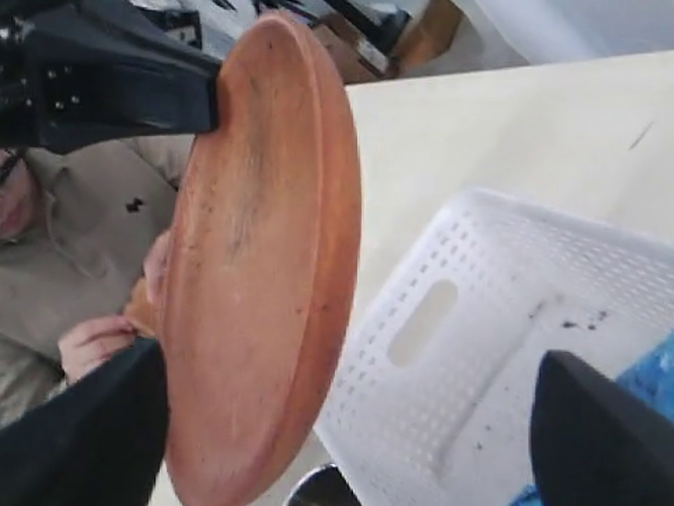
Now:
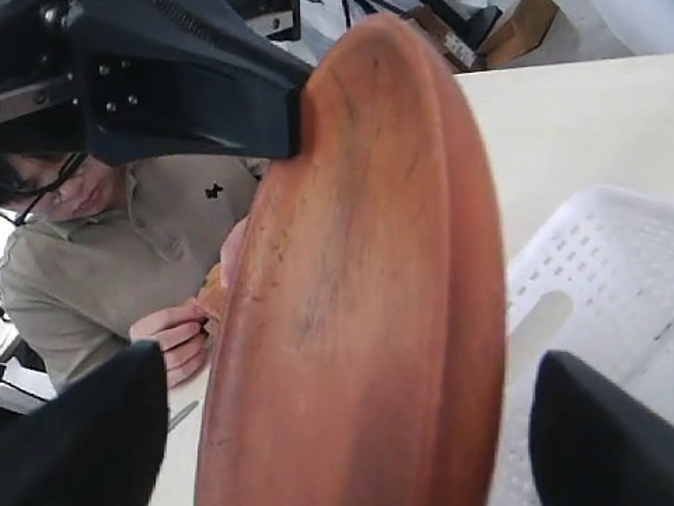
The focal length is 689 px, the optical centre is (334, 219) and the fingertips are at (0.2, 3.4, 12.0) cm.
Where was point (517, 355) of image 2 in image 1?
[414, 339]
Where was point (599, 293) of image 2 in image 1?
[479, 280]
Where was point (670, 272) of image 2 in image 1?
[536, 259]
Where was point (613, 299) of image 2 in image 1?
[491, 285]
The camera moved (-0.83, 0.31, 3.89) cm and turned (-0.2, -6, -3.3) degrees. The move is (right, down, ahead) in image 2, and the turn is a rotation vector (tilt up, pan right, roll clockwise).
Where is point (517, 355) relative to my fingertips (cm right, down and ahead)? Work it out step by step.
In image 1: (414, 339)
Lens distortion: small
Corrected for the turn = (414, 339) rotated by (0.2, 6, 3.3) degrees = (481, 345)
Parallax in x = 481 - 517 = -36 px
Pixels from centre = 481 - 334 = 147 px
Depth = (focal length * move right - pixels from centre * move ahead) / parallax = (689 * (-0.83) - 147 * 3.89) / (-36) = (-571.87 - 571.83) / (-36) = -1143.7 / (-36) = 31.8 cm
Right of the camera = (x - centre x) * depth / focal length = (517 - 334) * 31.8 / 689 = 8.4 cm
Down from the camera = (y - centre y) * depth / focal length = (355 - 219) * 31.8 / 689 = 6.3 cm
Offset = (right, down, depth) - fingertips = (8.4, 6.3, 31.8) - (0.2, 3.4, 12.0) = (8.2, 2.9, 19.8) cm
Would closing now pinch that exact spot? no
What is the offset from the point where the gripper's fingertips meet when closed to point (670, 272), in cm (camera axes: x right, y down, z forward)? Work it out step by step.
In image 1: (536, 259)
Lens distortion: small
Corrected for the turn = (536, 259) rotated by (0.2, 6, 3.3) degrees = (614, 272)
Parallax in x = 614 - 670 = -56 px
Pixels from centre = 614 - 334 = 280 px
Depth = (focal length * move right - pixels from centre * move ahead) / parallax = (689 * (-0.83) - 280 * 3.89) / (-56) = (-571.87 - 1089.2) / (-56) = -1661.07 / (-56) = 29.7 cm
Right of the camera = (x - centre x) * depth / focal length = (670 - 334) * 29.7 / 689 = 14.5 cm
Down from the camera = (y - centre y) * depth / focal length = (272 - 219) * 29.7 / 689 = 2.3 cm
Offset = (right, down, depth) - fingertips = (14.5, 2.3, 29.7) - (0.2, 3.4, 12.0) = (14.3, -1.1, 17.7) cm
Would closing now pinch that exact spot? no
